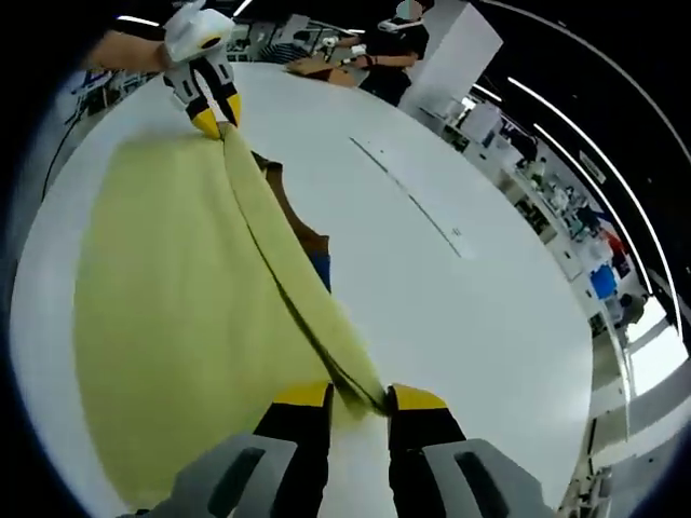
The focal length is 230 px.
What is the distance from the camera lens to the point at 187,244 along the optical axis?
13.1cm

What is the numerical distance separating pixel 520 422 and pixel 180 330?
31.5 cm

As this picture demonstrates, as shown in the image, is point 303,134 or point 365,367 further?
point 303,134

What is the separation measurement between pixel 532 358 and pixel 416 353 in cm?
20.8

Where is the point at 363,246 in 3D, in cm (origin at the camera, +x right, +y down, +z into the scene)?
(0.6, -3.0, 20.9)

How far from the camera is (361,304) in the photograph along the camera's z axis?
0.565 ft

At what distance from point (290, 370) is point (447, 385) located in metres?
0.123

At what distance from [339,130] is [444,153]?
401 mm

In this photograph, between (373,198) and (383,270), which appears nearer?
(383,270)

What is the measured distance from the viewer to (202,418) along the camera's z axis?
3.18 inches

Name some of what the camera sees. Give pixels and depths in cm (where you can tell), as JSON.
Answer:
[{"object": "brown template", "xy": [289, 216]}, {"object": "round white table", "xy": [454, 313], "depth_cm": 20.8}, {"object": "garment", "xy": [173, 291], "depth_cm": 11.1}]

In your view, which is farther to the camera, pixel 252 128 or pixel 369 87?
pixel 369 87

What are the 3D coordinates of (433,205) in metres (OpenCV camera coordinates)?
(0.117, -0.113, 0.326)

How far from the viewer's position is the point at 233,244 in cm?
14.8

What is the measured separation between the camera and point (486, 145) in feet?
5.591

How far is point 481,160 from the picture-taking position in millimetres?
1685

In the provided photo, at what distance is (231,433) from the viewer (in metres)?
0.084

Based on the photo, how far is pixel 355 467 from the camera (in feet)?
0.337
